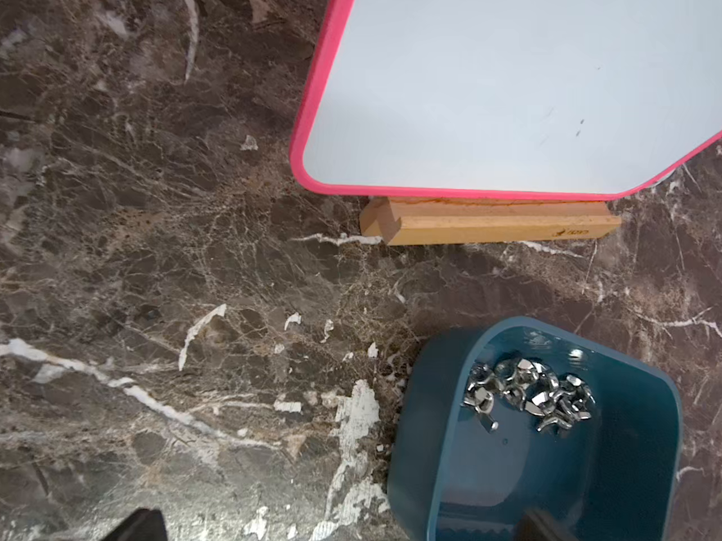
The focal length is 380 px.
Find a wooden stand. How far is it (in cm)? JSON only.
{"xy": [405, 219], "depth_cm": 19.7}
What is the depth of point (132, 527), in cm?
8.5
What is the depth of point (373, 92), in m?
0.141
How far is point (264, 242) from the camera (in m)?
0.228
